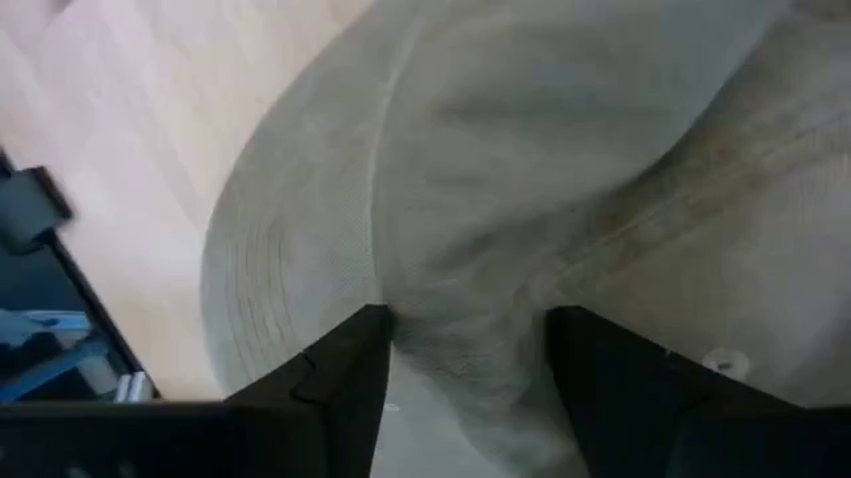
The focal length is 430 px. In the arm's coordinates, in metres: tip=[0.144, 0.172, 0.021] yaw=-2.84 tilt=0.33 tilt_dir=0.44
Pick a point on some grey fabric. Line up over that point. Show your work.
Grey fabric: at (476, 183)
Spot straight below the gripper: (470, 317)
Gap right in the image: about 0.000 m
Gap up in the image: about 0.034 m
Image right, in the arm's axes = (cos(yaw), sin(yaw)) = (cos(-2.84), sin(-2.84)) = (-0.955, -0.297)
Image up, in the arm's axes = (-sin(yaw), cos(yaw)) = (0.297, -0.955)
Move = gap right * image right + gap up * image up = 0.000 * (-0.955, -0.297) + 0.034 * (0.297, -0.955) = (0.010, -0.032) m
New position = tip + move = (0.144, 0.172) + (0.010, -0.032) = (0.154, 0.140) m
Distance to move = sqrt(0.010^2 + (-0.032)^2) = 0.034 m
Lined up before moving (within 0.02 m)? 0.034 >= 0.02, so no
